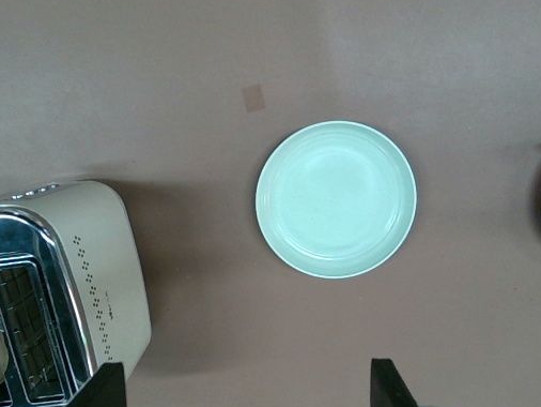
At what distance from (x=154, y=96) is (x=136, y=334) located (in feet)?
0.949

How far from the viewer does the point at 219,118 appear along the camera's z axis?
51.7cm

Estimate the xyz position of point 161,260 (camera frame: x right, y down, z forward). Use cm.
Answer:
(-14.5, 7.7, 55.6)

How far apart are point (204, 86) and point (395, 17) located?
241 millimetres

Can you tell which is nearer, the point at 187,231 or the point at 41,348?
the point at 41,348

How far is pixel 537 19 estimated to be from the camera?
0.486m

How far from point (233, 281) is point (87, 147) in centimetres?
25.6

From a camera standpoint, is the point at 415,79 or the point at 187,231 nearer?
the point at 415,79

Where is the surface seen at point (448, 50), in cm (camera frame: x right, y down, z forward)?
(21.4, -18.3, 49.5)

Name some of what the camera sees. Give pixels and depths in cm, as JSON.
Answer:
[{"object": "toaster", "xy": [107, 273], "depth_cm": 43.7}]

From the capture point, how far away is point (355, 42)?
49.6 cm

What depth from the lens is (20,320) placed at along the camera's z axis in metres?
0.398

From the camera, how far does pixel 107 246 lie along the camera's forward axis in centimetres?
45.2

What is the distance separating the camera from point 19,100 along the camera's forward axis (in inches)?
20.36

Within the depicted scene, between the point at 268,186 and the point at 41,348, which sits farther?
the point at 268,186

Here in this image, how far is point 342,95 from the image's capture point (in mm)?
509

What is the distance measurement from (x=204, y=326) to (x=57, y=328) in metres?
0.228

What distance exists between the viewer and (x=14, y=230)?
1.186 ft
